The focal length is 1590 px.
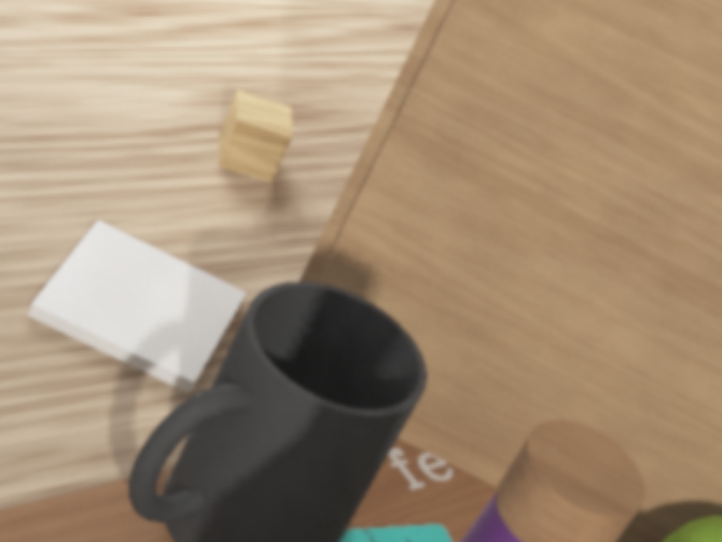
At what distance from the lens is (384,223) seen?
0.663 m

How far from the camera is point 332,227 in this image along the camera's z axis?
0.674 m

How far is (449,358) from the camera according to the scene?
688 millimetres

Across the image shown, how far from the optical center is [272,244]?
2.627ft

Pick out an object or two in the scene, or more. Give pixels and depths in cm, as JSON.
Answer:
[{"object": "tile", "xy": [139, 304], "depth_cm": 71.2}]

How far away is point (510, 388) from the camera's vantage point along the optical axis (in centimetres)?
68.8

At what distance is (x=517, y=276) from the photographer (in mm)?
660
